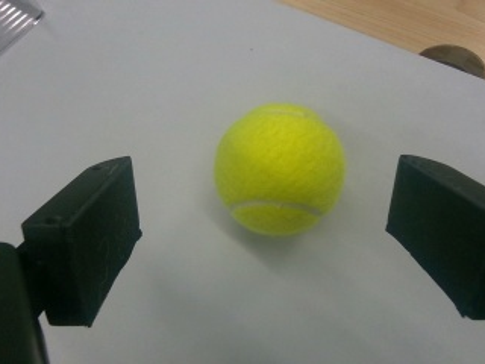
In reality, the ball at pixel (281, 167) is 2.4 in wide.
